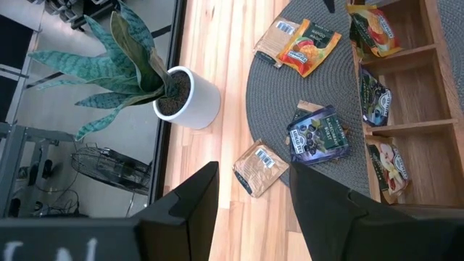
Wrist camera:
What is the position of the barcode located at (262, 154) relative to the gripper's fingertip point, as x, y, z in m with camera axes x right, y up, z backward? [0.031, -0.013, -0.232]
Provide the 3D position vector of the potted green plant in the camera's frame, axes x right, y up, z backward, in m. [-0.143, 0.082, -0.315]
